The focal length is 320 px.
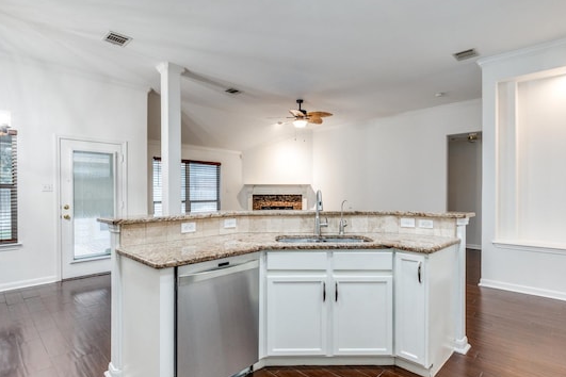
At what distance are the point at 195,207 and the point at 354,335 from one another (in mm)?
6198

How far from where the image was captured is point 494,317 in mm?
3063

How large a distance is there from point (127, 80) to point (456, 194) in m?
6.60

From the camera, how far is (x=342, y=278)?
85.2 inches

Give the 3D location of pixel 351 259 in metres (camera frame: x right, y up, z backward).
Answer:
(0.47, -0.49, -2.16)

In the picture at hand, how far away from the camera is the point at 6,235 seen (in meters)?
3.87

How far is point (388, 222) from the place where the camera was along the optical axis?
2.78 m

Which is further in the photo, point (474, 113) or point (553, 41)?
point (474, 113)

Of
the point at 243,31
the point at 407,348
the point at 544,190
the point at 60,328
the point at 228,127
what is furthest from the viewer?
the point at 228,127

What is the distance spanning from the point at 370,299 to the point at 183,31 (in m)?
3.15

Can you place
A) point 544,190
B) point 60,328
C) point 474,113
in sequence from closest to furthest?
1. point 60,328
2. point 544,190
3. point 474,113

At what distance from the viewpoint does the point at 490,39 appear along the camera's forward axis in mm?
3584

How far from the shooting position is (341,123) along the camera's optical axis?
25.2 ft

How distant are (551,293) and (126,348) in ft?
14.4

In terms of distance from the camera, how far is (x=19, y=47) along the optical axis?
12.2ft

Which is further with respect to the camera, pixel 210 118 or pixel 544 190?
pixel 210 118

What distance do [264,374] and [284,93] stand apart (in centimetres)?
440

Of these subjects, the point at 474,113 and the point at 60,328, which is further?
the point at 474,113

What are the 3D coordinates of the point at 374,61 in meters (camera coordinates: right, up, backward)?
(1.18, 1.64, -4.15)

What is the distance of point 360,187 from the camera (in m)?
7.43

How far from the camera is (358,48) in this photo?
12.4 ft

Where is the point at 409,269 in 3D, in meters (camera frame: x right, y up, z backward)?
(0.84, -0.55, -2.10)

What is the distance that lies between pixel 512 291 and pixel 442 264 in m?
2.42
